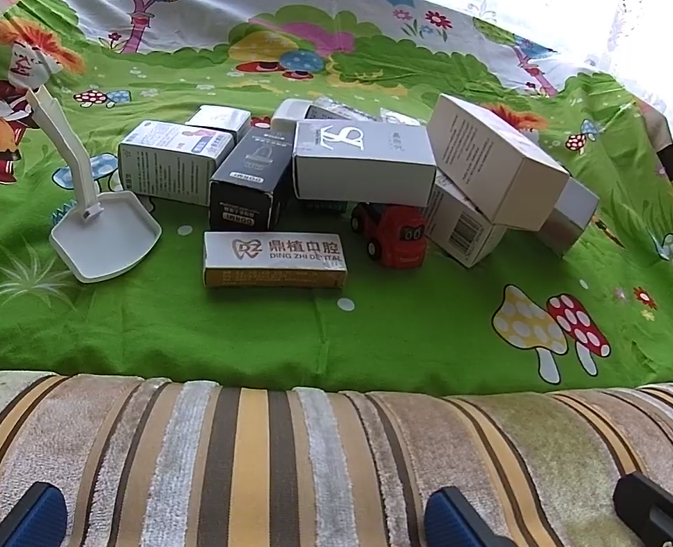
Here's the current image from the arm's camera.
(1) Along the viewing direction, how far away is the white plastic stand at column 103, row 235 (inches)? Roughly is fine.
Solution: 9
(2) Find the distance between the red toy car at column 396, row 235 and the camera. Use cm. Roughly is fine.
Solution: 26
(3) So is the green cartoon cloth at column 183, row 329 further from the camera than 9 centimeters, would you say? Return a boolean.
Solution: True
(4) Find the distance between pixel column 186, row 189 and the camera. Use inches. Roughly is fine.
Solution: 11
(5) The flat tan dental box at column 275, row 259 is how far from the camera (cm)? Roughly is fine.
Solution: 23
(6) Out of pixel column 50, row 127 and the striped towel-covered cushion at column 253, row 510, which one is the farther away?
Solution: pixel column 50, row 127
